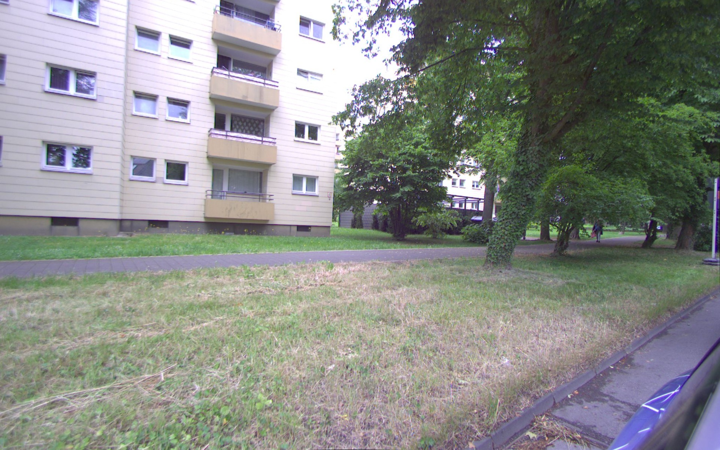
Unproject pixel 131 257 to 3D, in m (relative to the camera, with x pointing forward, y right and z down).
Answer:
(8.90, -5.36, 0.84)

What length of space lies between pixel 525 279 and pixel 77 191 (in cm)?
1494

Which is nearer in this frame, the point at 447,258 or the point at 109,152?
the point at 447,258

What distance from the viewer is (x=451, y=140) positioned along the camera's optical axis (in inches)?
427

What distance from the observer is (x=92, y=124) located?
44.8ft

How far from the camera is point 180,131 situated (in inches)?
647

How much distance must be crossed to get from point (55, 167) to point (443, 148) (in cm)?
1351

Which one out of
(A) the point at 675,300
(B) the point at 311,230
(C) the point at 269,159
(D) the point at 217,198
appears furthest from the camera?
(B) the point at 311,230

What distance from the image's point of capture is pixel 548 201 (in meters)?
11.3

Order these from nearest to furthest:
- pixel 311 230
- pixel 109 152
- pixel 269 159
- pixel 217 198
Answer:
pixel 109 152
pixel 217 198
pixel 269 159
pixel 311 230

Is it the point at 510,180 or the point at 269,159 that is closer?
the point at 510,180

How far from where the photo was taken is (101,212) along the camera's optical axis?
13870 millimetres

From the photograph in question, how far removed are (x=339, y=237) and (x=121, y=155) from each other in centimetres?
966

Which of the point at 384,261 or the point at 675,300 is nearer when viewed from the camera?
the point at 675,300

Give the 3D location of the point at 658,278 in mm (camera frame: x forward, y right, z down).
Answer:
(8574, 6988, 1288)

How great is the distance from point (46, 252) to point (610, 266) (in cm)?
1461

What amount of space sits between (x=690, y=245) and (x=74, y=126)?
1021 inches

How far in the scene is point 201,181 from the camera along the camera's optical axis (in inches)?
665

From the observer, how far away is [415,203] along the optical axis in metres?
20.1

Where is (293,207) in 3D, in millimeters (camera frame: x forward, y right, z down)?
(19047, -3150, -671)

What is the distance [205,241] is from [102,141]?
527cm

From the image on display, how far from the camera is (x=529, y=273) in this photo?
26.6ft

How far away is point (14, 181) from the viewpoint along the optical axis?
12.6m
